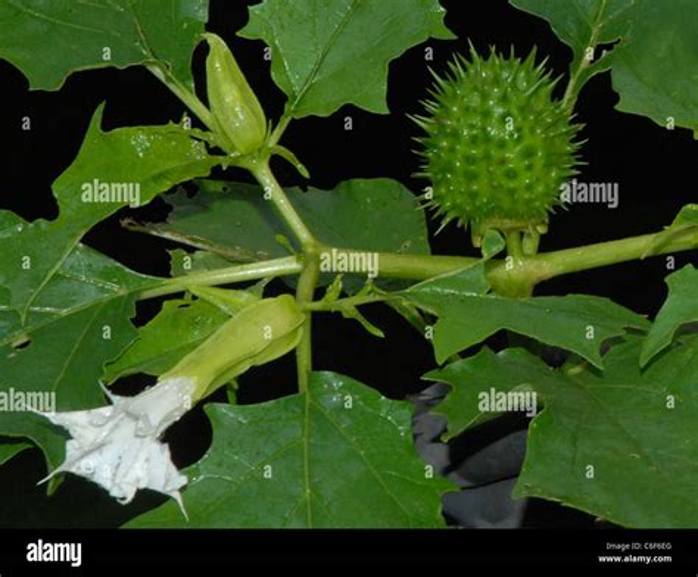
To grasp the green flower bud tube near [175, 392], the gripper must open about 0.031 metres.
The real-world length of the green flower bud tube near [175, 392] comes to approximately 0.072 metres.
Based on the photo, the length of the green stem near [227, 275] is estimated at 0.042 metres.
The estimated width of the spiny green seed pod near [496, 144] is 0.041 metres.
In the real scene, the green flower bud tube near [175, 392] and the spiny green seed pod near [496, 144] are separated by 0.108 metres, point to point.
